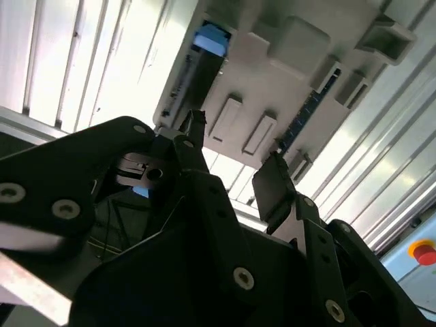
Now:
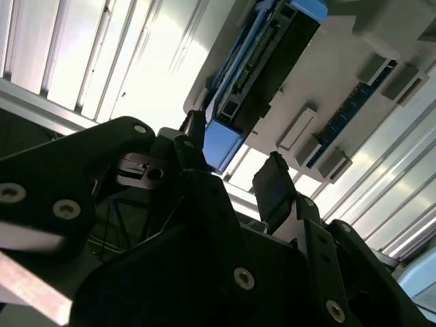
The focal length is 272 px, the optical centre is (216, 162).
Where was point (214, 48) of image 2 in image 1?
[175, 66]
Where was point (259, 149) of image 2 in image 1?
[227, 155]
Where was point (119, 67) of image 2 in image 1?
[92, 86]
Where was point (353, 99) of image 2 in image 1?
[307, 105]
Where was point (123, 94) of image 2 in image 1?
[98, 109]
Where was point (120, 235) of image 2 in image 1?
[122, 238]
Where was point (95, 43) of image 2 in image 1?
[69, 65]
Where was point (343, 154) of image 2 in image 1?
[305, 156]
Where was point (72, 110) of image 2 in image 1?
[53, 126]
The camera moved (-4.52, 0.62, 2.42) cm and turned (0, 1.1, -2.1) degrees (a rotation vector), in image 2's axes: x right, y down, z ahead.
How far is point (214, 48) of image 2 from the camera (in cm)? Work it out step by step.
In image 1: (175, 66)
Lens distortion: small
Without the rotation = (175, 66) rotated by (0, -1.1, 2.1) degrees = (173, 64)
Parallax in x = 173 - 214 = -41 px
Pixels from centre = 173 - 216 = -43 px
Depth = (focal length × move right - pixels from centre × move ahead) / parallax = (272 × (-4.52) - (-43) × 2.42) / (-41) = (-1229.44 - (-104.06)) / (-41) = -1125.38 / (-41) = 27.4 cm
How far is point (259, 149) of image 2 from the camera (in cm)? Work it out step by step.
In image 1: (227, 155)
Lens distortion: small
Without the rotation = (227, 155) rotated by (0, -1.1, 2.1) degrees = (222, 155)
Parallax in x = 222 - 259 = -37 px
Pixels from centre = 222 - 216 = 6 px
Depth = (focal length × move right - pixels from centre × move ahead) / parallax = (272 × (-4.52) - 6 × 2.42) / (-37) = (-1229.44 - 14.52) / (-37) = -1243.96 / (-37) = 33.6 cm
